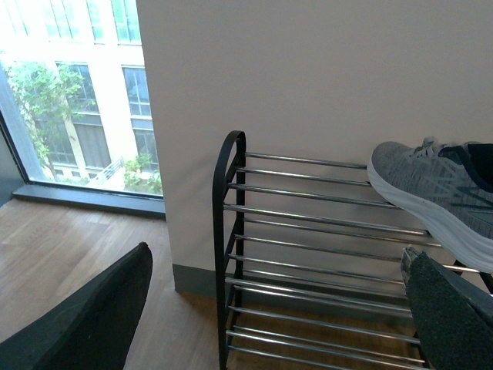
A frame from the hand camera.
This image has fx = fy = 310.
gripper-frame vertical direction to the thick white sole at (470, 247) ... Down
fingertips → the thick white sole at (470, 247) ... 33.9 centimetres
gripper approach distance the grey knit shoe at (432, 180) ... 25.5 centimetres
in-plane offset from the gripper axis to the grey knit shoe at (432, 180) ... Right 22.3 centimetres / down 11.1 centimetres
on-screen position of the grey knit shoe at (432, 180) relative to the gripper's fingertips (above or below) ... Above
